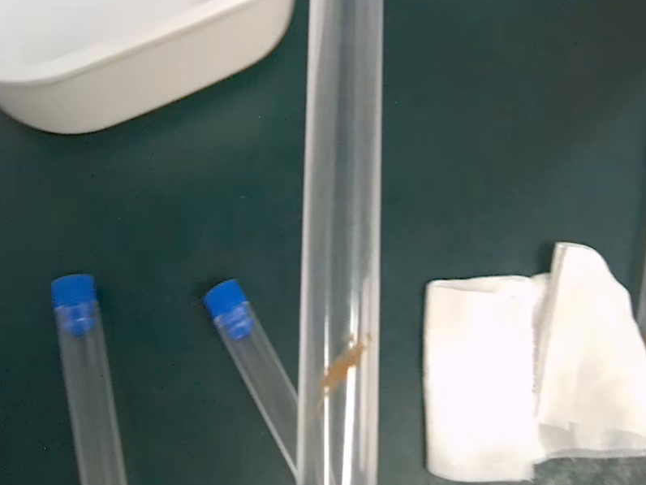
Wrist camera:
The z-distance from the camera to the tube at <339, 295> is 91 millimetres.
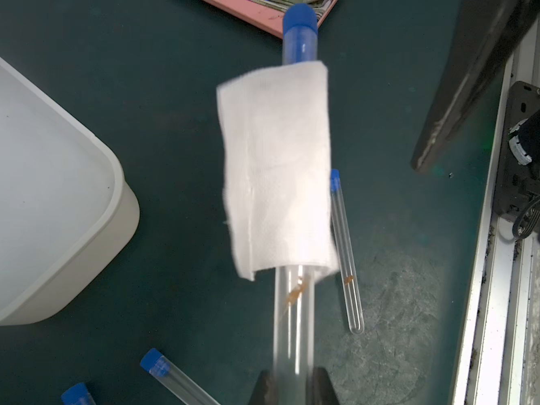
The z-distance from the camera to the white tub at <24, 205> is 269 millimetres.
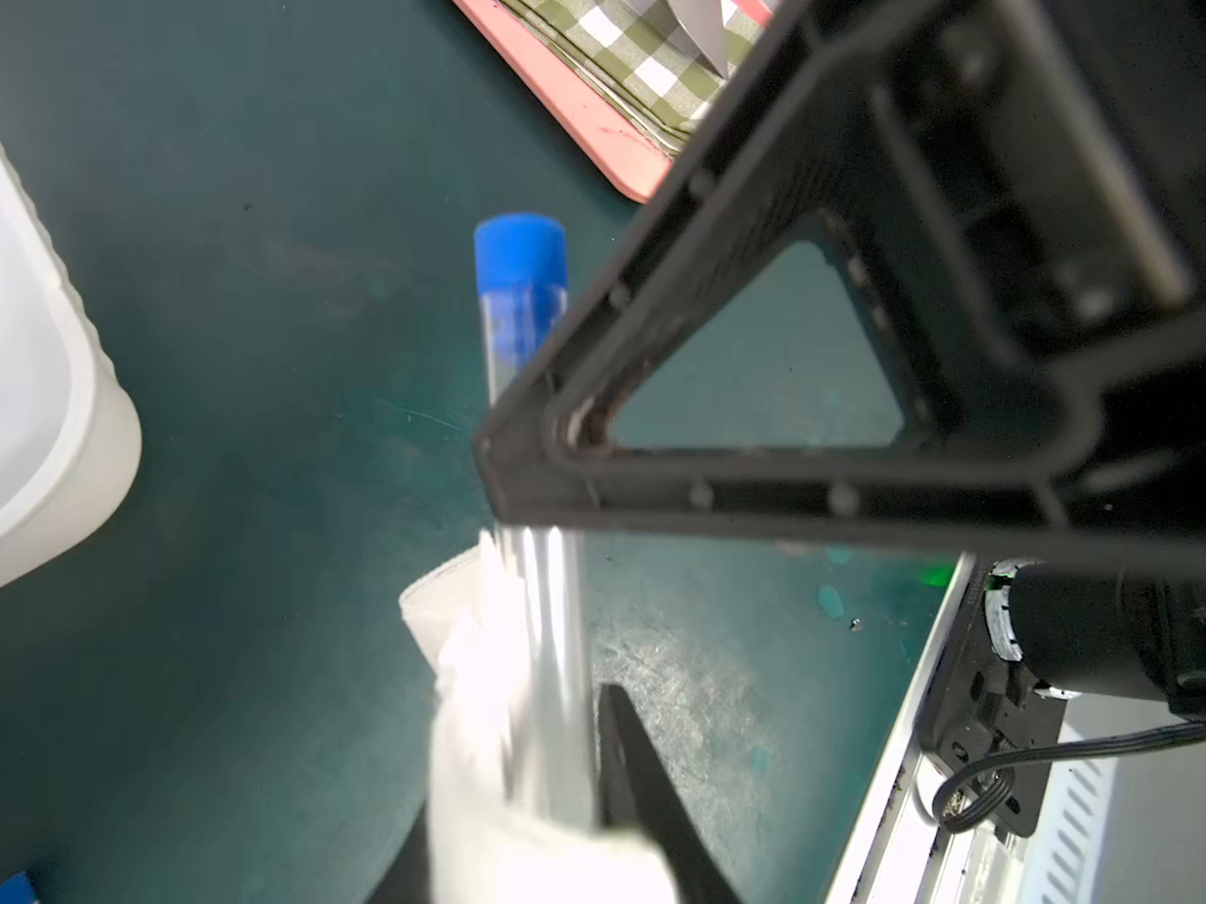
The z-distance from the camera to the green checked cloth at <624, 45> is 341 millimetres.
